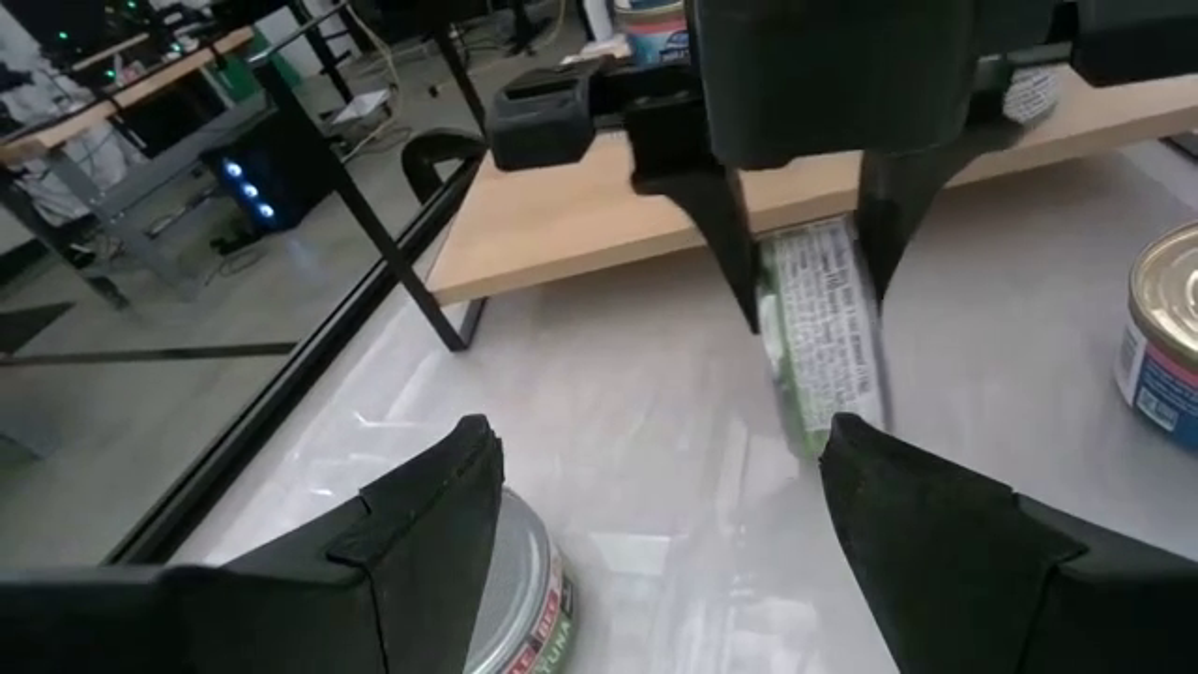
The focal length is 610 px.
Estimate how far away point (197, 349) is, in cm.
228.5
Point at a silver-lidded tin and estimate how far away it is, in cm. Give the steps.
Pixel: (1157, 352)
Edges: (1156, 240), (1156, 425)
Apparent size = 425 - 240 = 185 px
Real size ≈ 6.2 cm
Depth = focal length · real size / apparent size = 610 · 6.2 / 185 = 20.4 cm
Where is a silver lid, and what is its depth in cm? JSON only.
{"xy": [1167, 264], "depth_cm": 19.7}
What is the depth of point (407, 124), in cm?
349.1
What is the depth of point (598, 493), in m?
0.264
